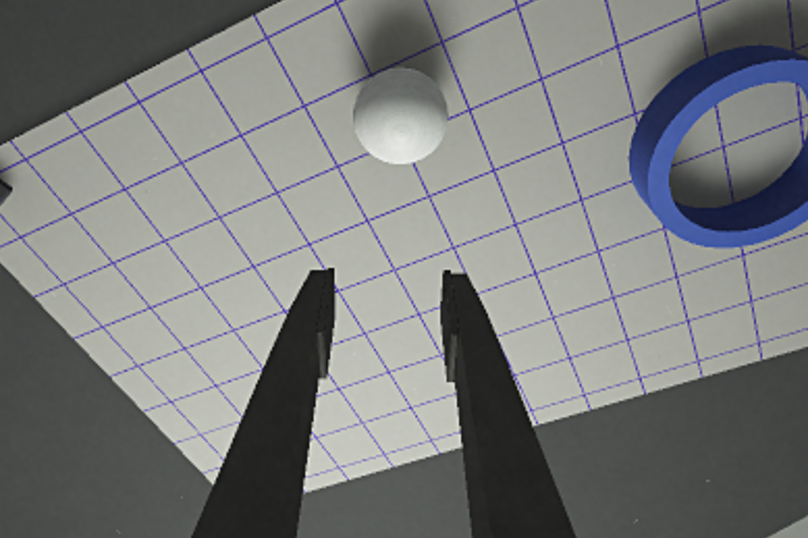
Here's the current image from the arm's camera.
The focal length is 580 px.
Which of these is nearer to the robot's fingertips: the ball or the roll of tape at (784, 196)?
The ball
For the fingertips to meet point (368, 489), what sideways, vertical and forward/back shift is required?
Left by 1.0 cm; down by 29.7 cm; forward by 14.7 cm
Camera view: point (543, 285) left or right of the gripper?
Right
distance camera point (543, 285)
Approx. 33.7 cm
